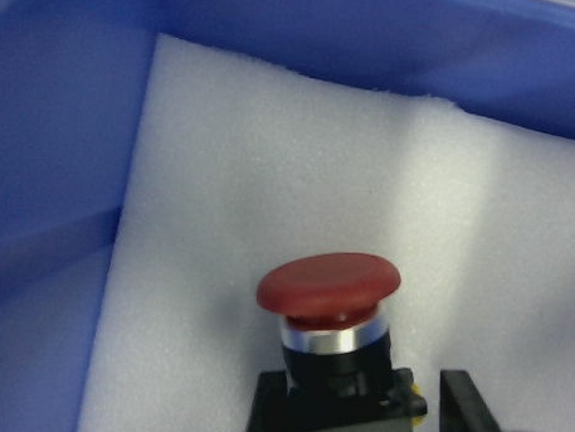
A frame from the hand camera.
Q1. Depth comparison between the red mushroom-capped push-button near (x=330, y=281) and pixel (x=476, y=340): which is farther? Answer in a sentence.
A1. The farther one is pixel (x=476, y=340).

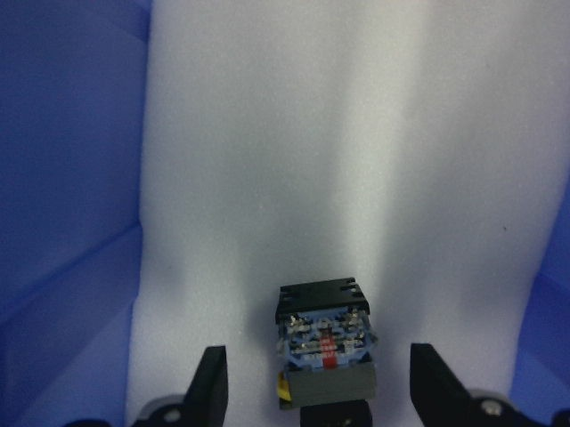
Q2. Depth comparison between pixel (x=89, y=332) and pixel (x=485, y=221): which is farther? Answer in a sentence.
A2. The farther one is pixel (x=485, y=221).

